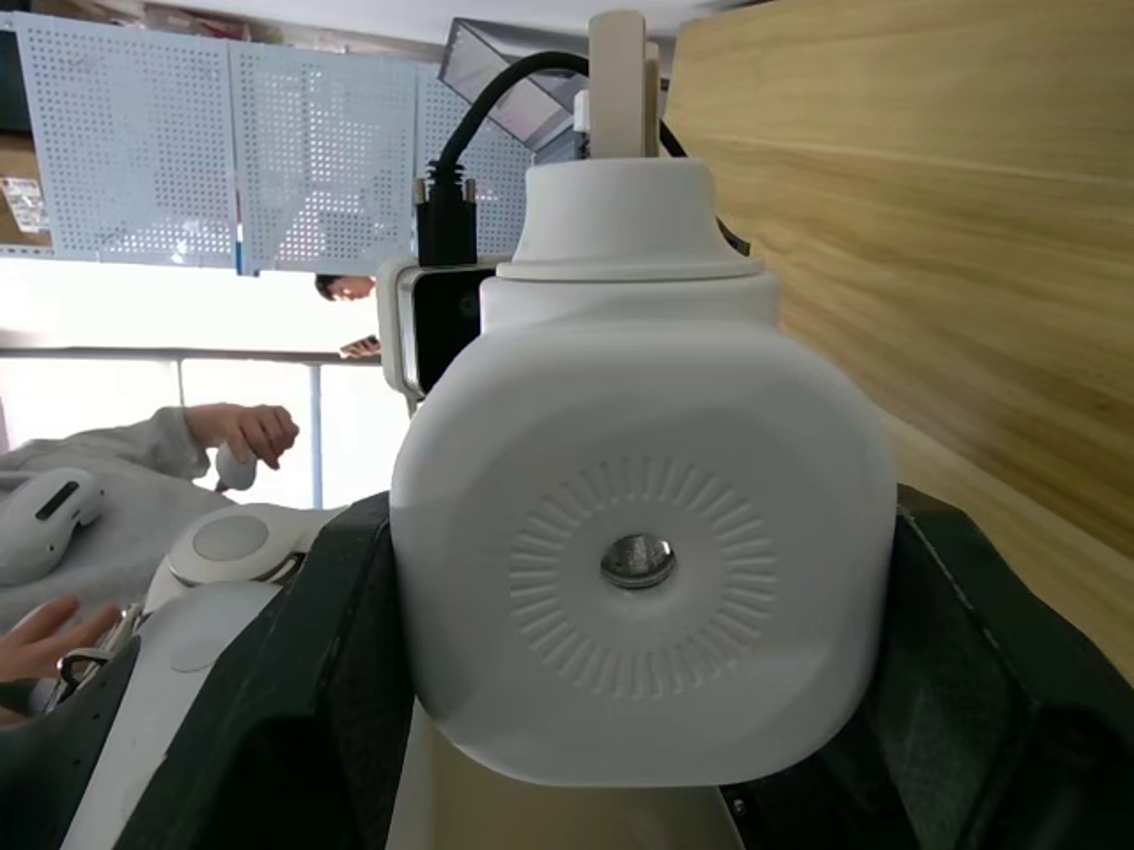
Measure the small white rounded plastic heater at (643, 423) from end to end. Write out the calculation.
True size ≈ 7.3 cm
Opposite edges: (643, 160), (643, 785)
Size in pixels = 785 - 160 = 625 px
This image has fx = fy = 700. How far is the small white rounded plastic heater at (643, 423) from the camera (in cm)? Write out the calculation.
Distance = focal length × true size / size in pixels = 700 × 7.3 / 625 = 8.2 cm
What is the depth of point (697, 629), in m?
0.079
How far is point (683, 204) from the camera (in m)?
0.077
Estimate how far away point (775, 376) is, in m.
0.071
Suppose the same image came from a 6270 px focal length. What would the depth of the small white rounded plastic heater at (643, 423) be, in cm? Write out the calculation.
Distance = focal length × true size / size in pixels = 6270 × 7.3 / 625 = 73.2 cm
